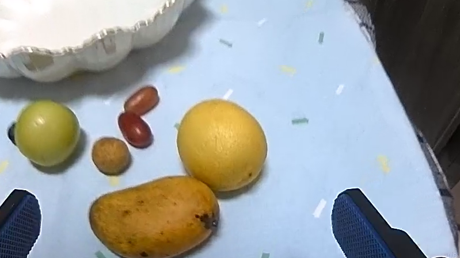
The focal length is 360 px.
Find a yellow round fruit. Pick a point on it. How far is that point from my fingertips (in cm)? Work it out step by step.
Where the fingertips would meet: at (187, 186), depth: about 12.9 cm
Yellow round fruit: at (220, 139), depth: about 19.9 cm
Forward = object depth - fingertip depth = 19.9 - 12.9 = 7.0 cm
Right of the fingertips: about 1.9 cm
Down from the fingertips: about -0.7 cm
Total distance = sqrt(forward^2 + right^2 + down^2) = sqrt(7.0^2 + 1.9^2 + (-0.7)^2) = 7.3 cm
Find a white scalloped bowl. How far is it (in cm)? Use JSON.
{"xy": [63, 4], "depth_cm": 40.2}
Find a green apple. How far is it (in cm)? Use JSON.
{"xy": [47, 132], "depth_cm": 22.5}
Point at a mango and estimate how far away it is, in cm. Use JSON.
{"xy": [149, 223], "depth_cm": 18.1}
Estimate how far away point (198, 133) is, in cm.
20.6
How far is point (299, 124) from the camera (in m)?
0.26
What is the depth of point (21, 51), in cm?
23.6
